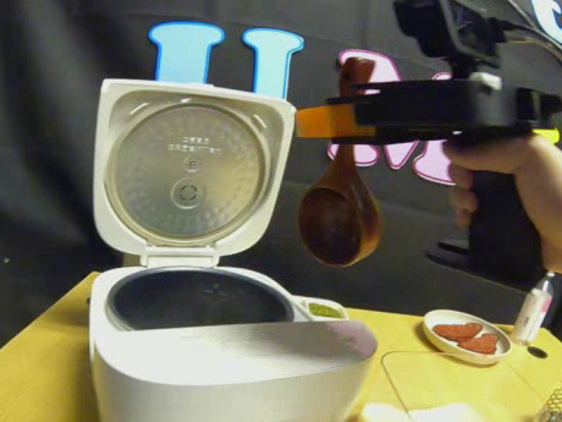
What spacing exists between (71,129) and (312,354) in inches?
29.75

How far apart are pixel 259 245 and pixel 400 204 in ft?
1.125

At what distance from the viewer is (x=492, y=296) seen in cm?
93.7

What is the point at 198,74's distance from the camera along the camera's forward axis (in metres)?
0.795

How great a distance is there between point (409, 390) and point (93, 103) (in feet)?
2.827

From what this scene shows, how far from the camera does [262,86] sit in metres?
0.816

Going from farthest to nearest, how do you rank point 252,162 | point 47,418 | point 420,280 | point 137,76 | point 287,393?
1. point 420,280
2. point 137,76
3. point 252,162
4. point 47,418
5. point 287,393

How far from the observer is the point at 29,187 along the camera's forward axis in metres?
0.749

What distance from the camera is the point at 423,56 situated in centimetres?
83.0

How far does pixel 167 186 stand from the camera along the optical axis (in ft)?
1.548

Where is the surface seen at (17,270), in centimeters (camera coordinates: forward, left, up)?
(76.2, 61.7, -14.4)

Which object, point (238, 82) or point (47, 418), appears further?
point (238, 82)

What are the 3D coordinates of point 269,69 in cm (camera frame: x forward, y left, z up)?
(81.2, 0.9, 35.3)

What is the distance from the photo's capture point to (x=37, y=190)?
75.7cm

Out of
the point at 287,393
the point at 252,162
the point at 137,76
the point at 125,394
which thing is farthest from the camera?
the point at 137,76

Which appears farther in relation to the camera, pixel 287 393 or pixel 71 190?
pixel 71 190

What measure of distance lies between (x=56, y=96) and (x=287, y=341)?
78.4cm

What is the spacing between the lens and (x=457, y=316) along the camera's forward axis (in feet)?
2.644

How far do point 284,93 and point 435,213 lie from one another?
0.461 metres

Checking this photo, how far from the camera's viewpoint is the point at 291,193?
2.790 feet

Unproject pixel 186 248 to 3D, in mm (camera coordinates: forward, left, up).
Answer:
(505, 125, -56)

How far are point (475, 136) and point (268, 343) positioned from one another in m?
0.219

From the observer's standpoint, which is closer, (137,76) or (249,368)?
(249,368)
